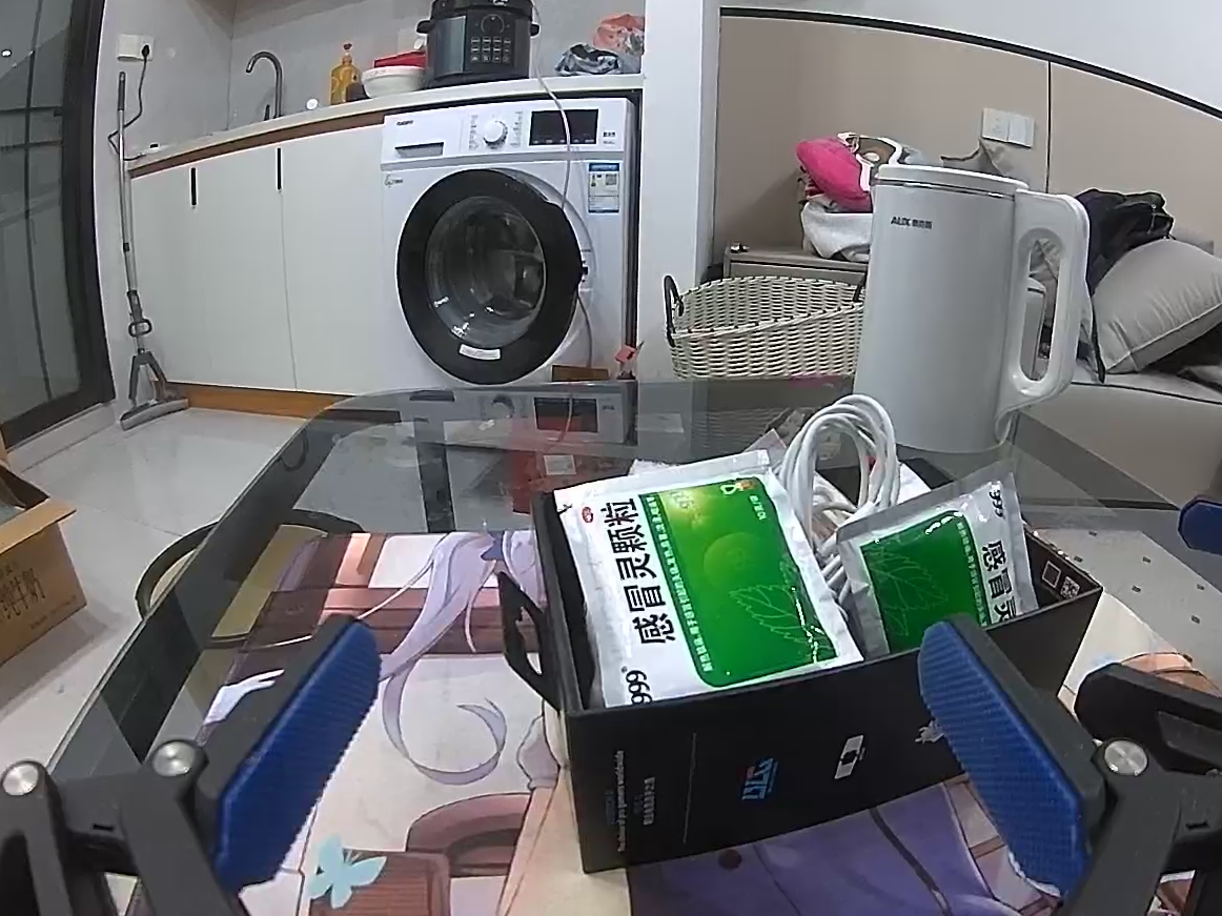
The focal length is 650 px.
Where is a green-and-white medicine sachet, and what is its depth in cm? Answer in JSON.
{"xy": [705, 588], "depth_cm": 17.8}
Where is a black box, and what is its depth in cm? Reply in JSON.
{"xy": [693, 773], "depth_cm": 15.2}
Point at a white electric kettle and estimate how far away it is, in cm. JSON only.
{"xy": [950, 232], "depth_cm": 43.4}
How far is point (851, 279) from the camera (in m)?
1.49
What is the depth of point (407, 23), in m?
1.76
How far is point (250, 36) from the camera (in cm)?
183.4
